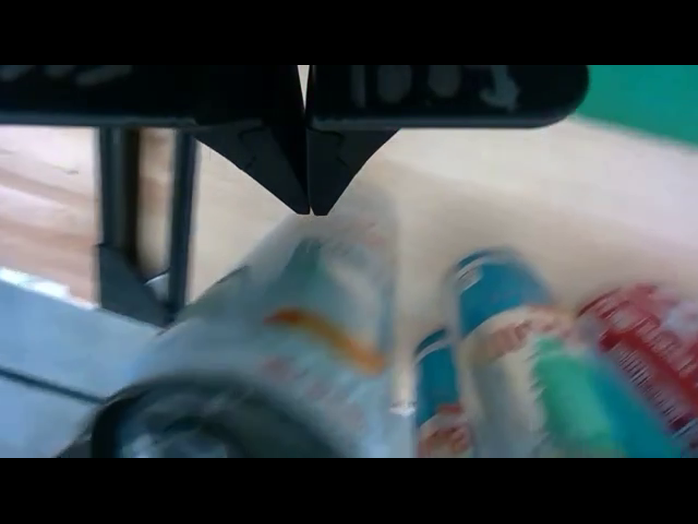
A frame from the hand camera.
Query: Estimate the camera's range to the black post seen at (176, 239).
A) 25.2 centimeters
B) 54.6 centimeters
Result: A
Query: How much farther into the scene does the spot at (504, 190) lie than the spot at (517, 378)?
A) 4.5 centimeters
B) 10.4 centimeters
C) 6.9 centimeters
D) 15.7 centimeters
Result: C
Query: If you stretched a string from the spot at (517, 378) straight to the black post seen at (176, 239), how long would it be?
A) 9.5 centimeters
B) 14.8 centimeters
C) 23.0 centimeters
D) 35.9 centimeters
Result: C
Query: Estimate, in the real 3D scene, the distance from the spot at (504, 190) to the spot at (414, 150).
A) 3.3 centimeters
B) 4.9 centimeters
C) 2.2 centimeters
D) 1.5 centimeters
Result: B
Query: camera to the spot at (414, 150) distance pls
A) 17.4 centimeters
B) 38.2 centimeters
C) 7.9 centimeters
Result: A
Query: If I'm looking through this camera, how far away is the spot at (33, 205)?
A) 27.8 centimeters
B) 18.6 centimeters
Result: A
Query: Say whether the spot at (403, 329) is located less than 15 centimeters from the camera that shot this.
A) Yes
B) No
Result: B
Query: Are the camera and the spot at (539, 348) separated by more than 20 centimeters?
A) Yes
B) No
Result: B
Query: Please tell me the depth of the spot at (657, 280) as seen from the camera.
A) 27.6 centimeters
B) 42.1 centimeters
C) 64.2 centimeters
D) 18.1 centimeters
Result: D
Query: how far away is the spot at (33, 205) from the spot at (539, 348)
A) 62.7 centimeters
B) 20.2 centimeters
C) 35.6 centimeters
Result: C
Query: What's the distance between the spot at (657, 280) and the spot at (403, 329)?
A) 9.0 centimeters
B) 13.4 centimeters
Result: B
